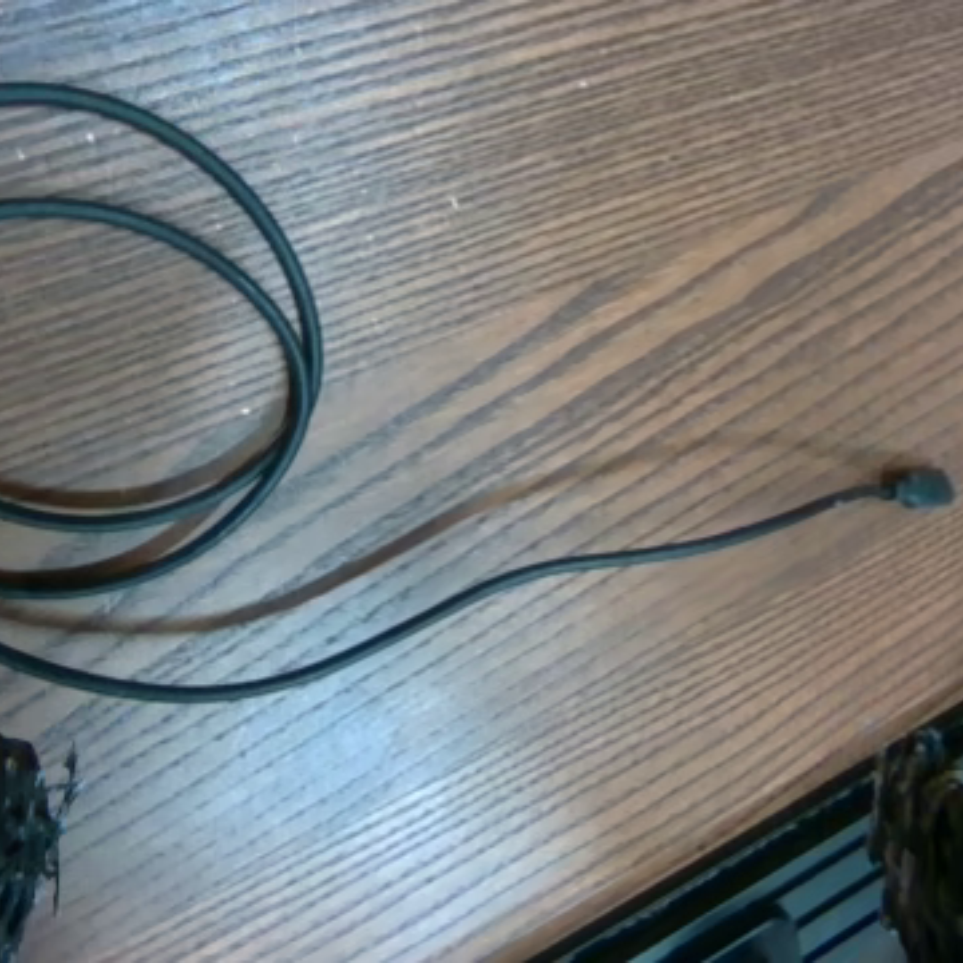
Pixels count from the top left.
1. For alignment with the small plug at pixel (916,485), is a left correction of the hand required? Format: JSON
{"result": false}
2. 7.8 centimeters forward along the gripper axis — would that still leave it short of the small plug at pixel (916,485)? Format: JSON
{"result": true}
